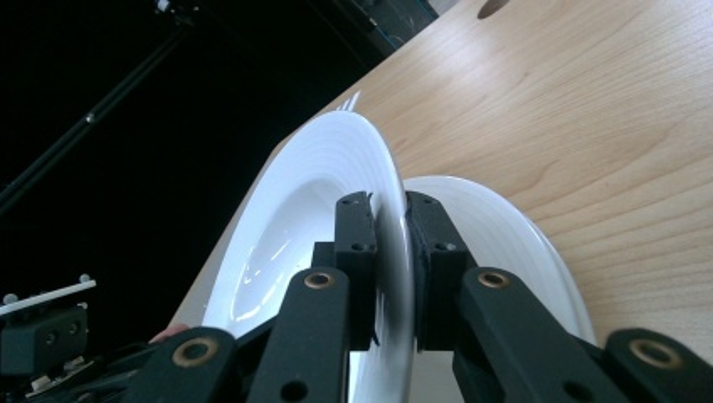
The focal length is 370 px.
- depth of point (649, 262): 135 millimetres
- sensor-to-point (328, 84) distance: 1652 millimetres
- point (461, 308) depth: 74 millimetres
- distance point (88, 140) to point (683, 271): 1379 millimetres
- lens-to-point (399, 271) distance: 87 millimetres
